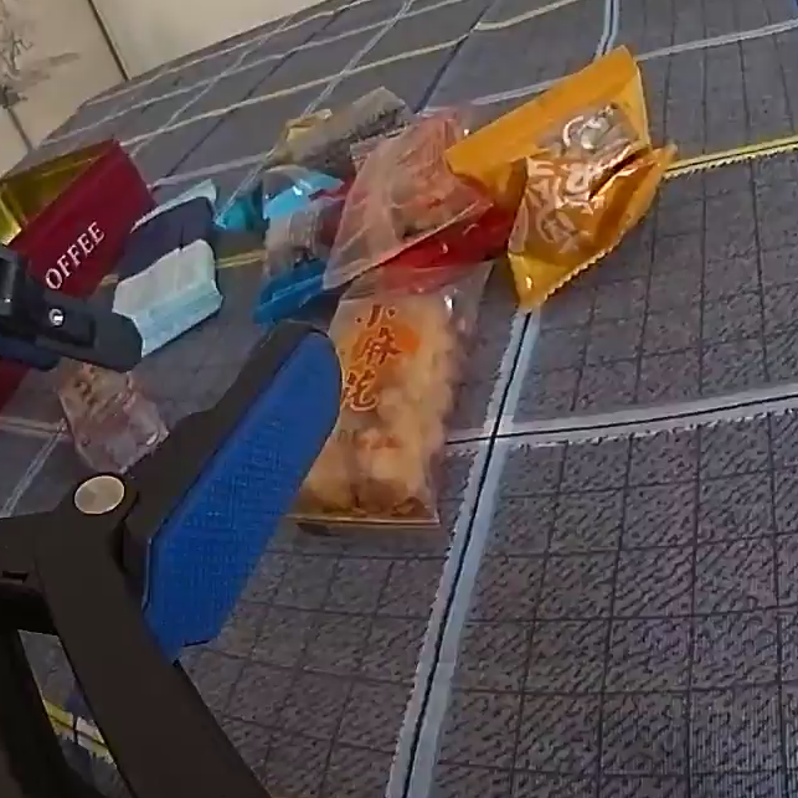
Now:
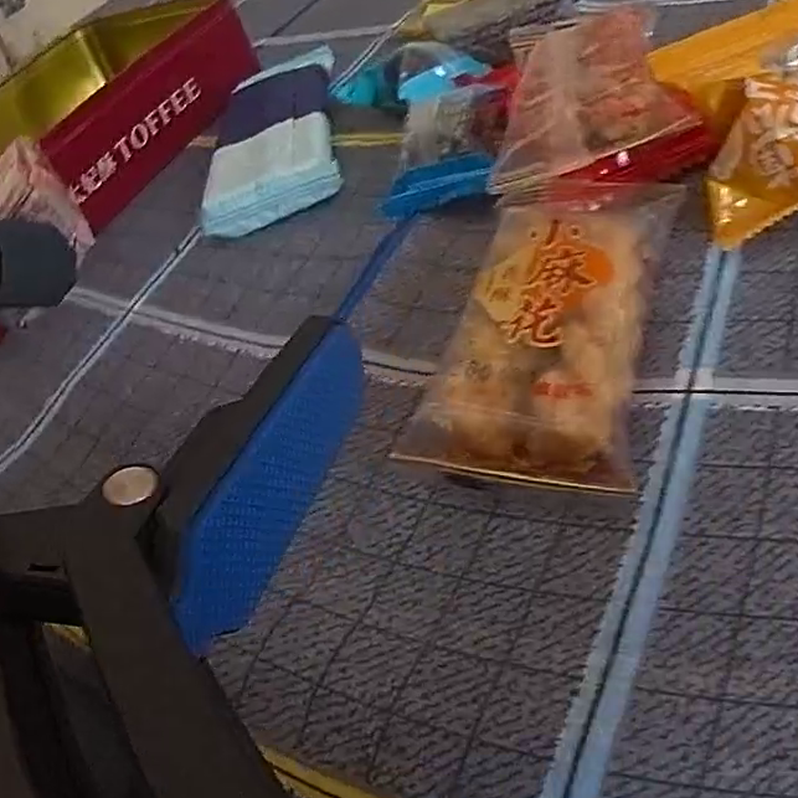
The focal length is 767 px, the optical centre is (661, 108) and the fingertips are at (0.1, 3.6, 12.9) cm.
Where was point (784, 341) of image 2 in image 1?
[575, 385]
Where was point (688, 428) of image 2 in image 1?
[492, 468]
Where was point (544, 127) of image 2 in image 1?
[365, 226]
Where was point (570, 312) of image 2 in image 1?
[385, 380]
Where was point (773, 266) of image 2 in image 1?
[569, 321]
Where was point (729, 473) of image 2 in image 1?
[524, 502]
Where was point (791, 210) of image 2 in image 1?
[579, 270]
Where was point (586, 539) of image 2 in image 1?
[412, 568]
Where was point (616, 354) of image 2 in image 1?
[424, 410]
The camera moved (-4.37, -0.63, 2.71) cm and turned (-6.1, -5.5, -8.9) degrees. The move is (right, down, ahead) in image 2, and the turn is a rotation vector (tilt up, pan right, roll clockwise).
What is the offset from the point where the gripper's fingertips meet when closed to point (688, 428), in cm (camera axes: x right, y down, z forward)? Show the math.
Match in image 1: (492, 468)
Lens distortion: too large to triangulate
Depth ~ 16.2 cm
Right of the camera ~ 0.6 cm
Down from the camera ~ 7.2 cm
From the fingertips = (right, down, depth) - fingertips = (0.6, 7.2, 16.2) - (0.1, 3.6, 12.9) = (0.5, 3.6, 3.3) cm
Between the fingers? no
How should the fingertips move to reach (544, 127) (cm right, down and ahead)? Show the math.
Match in image 1: (365, 226)
Lens distortion: too large to triangulate
Depth ~ 23.1 cm
Right of the camera = (x - centre x) * depth / focal length = (544 - 661) * 23.1 / 767 = -3.5 cm
Down from the camera = (y - centre y) * depth / focal length = (127 - 108) * 23.1 / 767 = 0.6 cm
From the fingertips = (right, down, depth) - fingertips = (-3.5, 0.6, 23.1) - (0.1, 3.6, 12.9) = (-3.6, -3.0, 10.2) cm
Between the fingers? no
